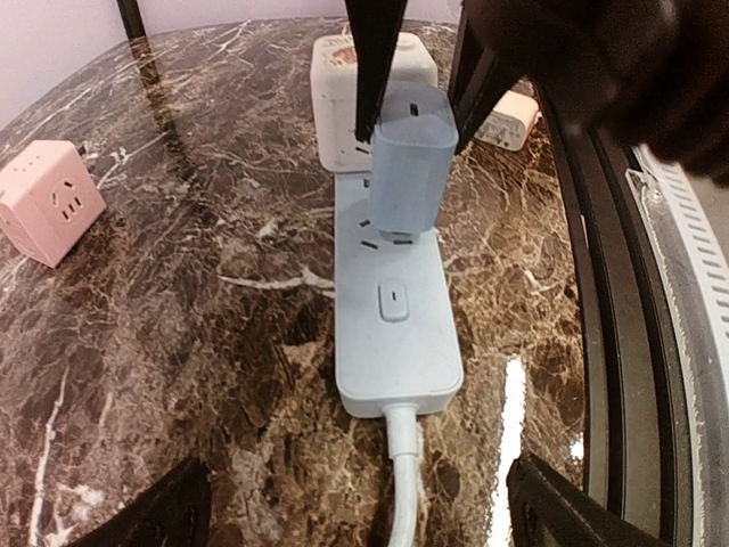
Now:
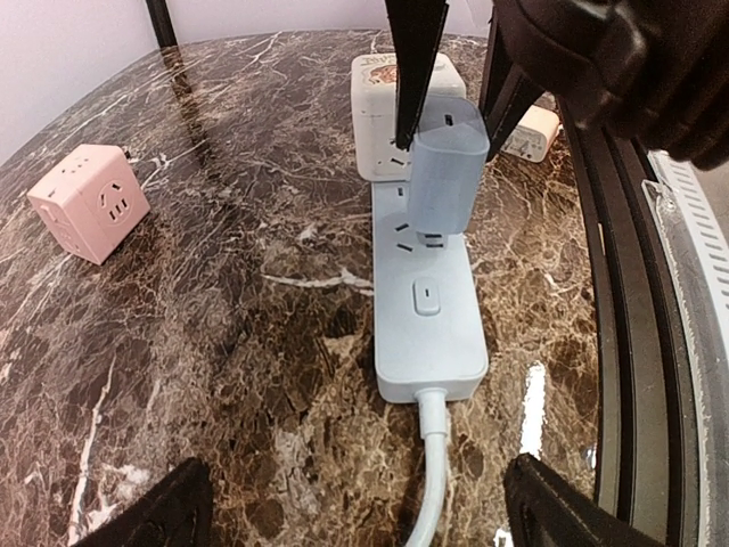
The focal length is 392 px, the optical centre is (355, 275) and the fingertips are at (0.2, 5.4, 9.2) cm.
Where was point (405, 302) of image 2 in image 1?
[370, 307]
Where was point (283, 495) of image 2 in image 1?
[242, 519]
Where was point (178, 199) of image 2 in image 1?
[135, 196]
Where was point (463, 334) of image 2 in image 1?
[434, 342]
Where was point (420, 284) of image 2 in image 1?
[387, 286]
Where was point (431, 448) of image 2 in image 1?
[400, 470]
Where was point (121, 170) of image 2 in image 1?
[73, 167]
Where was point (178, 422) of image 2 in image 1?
[131, 439]
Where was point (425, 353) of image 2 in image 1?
[392, 365]
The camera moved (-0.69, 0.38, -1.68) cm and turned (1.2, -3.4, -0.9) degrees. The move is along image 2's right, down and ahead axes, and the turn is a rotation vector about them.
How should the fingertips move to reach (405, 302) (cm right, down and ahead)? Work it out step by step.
Same point in image 1: (370, 307)
Lens distortion: small
Corrected for the turn = (370, 307) rotated by (-1.2, 3.4, 0.9) degrees = (393, 316)
Shift in y = 316 - 302 = 14 px
Pixels from centre = 316 - 275 = 41 px
Depth = (focal length × move down - pixels from centre × move ahead) / shift = (392 × 0.38 - 41 × (-1.68)) / 14 = (148.96 - (-68.88)) / 14 = 217.84 / 14 = 15.6 cm
Right of the camera = (x - centre x) × depth / focal length = (405 - 355) × 15.6 / 392 = 2.0 cm
Down from the camera = (y - centre y) × depth / focal length = (302 - 275) × 15.6 / 392 = 1.1 cm
From the fingertips = (right, down, depth) - fingertips = (2.0, 1.1, 15.6) - (0.2, 5.4, 9.2) = (1.8, -4.3, 6.4) cm
Would the fingertips close on that exact spot? no
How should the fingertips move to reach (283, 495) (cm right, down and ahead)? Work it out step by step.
Same point in image 1: (242, 519)
Lens distortion: too large to triangulate
Estimated depth ≈ 13.8 cm
Right of the camera ≈ -2.9 cm
Down from the camera ≈ 8.8 cm
From the fingertips = (right, down, depth) - fingertips = (-2.9, 8.8, 13.8) - (0.2, 5.4, 9.2) = (-3.1, 3.4, 4.6) cm
Would the fingertips close on that exact spot? no
